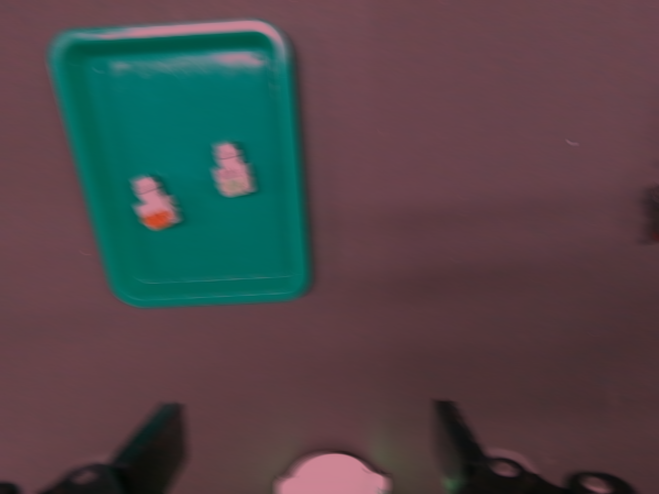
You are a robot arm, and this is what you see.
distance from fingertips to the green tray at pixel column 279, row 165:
16.4 inches
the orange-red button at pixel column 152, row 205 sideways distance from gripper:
8.6 inches to the left
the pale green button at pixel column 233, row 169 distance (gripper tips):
15.8 inches
